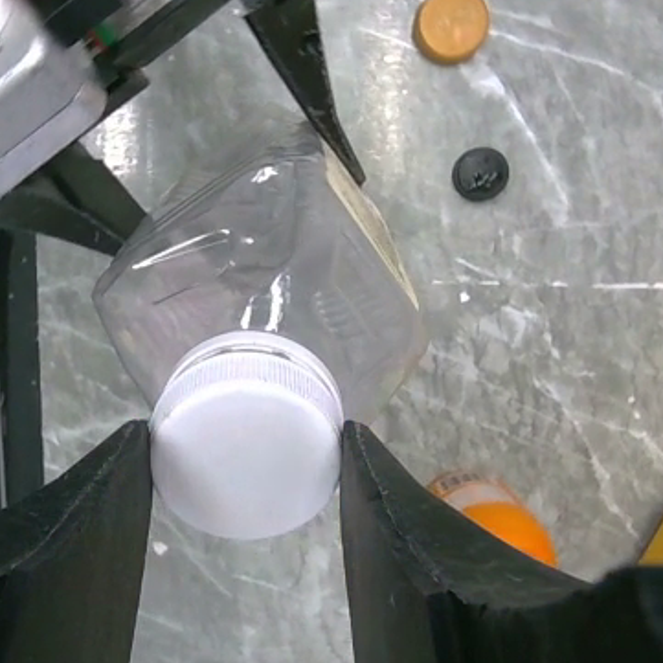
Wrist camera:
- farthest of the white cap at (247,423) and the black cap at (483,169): The black cap.
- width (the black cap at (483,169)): 3.1 centimetres.
